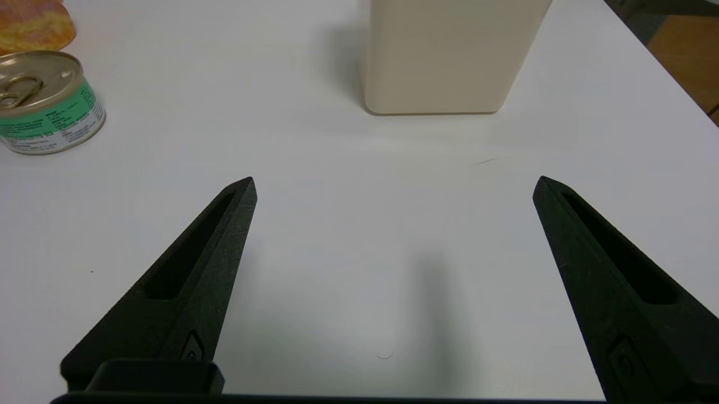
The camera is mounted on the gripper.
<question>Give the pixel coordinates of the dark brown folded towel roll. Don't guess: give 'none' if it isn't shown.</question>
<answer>none</answer>
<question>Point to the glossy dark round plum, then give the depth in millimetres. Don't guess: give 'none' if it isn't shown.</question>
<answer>none</answer>
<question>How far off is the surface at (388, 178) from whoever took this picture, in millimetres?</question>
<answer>240 mm</answer>
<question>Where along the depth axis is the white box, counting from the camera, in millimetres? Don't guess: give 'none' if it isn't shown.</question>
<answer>238 mm</answer>
